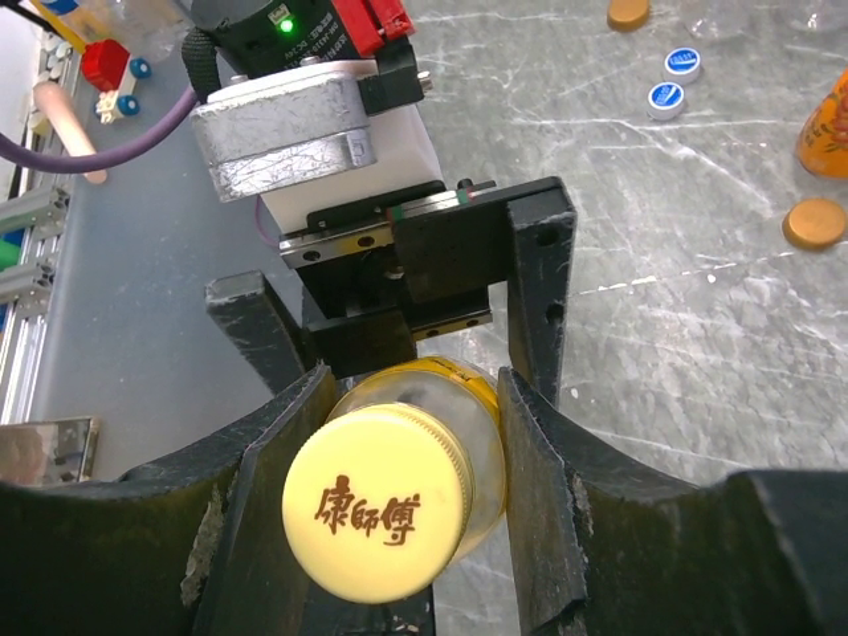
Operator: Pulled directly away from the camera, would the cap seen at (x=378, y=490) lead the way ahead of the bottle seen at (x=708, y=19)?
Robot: no
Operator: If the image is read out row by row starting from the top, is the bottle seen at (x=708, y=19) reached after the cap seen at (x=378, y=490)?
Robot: no
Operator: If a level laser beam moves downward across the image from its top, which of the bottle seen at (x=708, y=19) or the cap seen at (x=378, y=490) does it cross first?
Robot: the bottle
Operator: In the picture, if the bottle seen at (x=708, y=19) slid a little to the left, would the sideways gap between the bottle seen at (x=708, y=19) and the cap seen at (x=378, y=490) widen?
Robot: no
